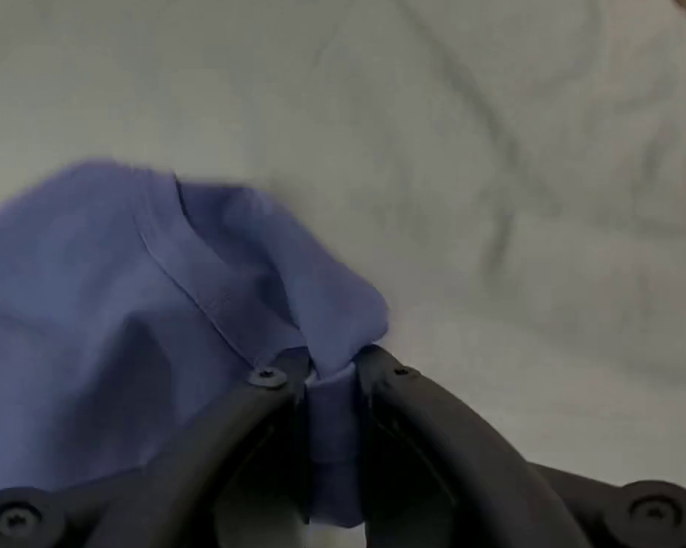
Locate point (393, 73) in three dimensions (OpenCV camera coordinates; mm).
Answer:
(35, -134, 261)

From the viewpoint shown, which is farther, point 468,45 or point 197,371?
point 468,45

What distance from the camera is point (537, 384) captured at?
0.577 ft

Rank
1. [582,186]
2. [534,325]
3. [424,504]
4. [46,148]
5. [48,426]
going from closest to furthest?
[424,504] < [48,426] < [534,325] < [582,186] < [46,148]

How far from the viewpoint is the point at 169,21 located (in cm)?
30.8

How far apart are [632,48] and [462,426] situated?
0.374 meters

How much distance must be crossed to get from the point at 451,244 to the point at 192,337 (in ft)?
0.420

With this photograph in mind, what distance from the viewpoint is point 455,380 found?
0.180 meters

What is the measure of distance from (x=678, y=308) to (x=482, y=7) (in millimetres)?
285

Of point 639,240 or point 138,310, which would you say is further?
point 639,240

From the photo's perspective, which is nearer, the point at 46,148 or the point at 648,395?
the point at 648,395

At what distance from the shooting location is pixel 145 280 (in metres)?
0.168

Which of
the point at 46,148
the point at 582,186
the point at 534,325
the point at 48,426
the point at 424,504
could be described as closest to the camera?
the point at 424,504

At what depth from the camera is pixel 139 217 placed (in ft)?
0.573

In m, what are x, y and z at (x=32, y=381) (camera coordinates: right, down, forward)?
(-0.136, 0.057, 0.156)

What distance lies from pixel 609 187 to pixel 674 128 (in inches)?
3.91

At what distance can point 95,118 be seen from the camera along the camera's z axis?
0.840 feet

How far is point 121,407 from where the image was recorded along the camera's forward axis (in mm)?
158

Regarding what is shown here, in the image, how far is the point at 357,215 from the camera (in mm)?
215

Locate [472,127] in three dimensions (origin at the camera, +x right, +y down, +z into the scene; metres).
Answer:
(0.080, -0.087, 0.238)

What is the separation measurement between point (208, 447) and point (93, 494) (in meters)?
0.022

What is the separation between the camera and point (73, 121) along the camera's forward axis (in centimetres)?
25.7

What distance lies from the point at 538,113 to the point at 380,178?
12.0 cm
